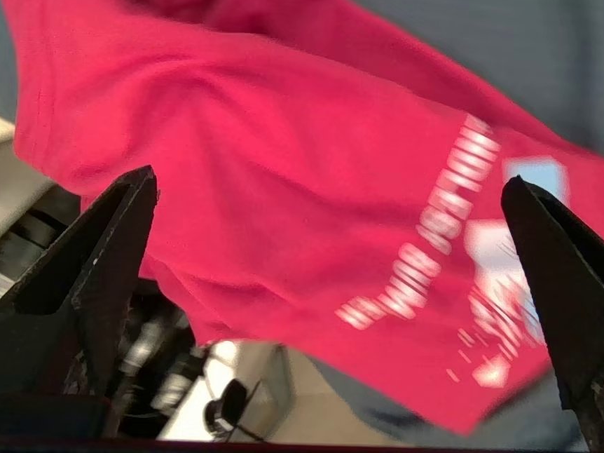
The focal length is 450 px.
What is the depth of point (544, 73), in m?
0.214
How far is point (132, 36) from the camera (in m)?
0.177
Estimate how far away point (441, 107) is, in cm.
19.6
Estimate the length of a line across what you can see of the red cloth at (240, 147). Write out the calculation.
Real span ≈ 27.6 cm
Opposite edges: (4, 7), (533, 320)
Span in pixels = sqrt((533 - 4)^2 + (320 - 7)^2) = 615 px
